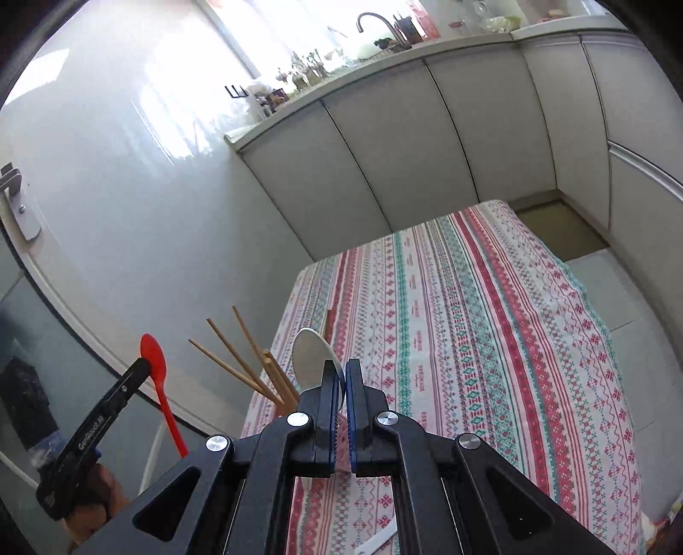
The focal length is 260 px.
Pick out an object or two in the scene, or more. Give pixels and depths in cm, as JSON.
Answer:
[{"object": "white spoon", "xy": [314, 357], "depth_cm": 13.0}]

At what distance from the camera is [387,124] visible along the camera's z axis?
0.790m

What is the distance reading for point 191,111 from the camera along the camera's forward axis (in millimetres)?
681

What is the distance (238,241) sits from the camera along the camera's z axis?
831 millimetres

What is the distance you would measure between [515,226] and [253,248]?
2.670 ft

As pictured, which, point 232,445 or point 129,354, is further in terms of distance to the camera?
point 129,354

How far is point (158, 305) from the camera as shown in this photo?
0.519 metres

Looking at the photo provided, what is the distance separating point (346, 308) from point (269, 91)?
1433mm

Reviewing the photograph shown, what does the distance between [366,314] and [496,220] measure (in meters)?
0.361

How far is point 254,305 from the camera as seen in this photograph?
83.6 cm

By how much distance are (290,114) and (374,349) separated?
882 millimetres

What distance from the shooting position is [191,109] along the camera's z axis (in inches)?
26.80

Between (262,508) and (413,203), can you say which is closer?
(262,508)

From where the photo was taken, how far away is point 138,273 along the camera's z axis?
18.98 inches

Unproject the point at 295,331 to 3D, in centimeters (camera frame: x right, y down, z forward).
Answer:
(-10.5, 6.9, 57.4)

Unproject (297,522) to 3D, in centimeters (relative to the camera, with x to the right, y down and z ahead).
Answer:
(-6.2, 30.4, 26.1)

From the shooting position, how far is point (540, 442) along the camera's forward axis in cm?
20.3

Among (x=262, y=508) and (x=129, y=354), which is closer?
(x=262, y=508)
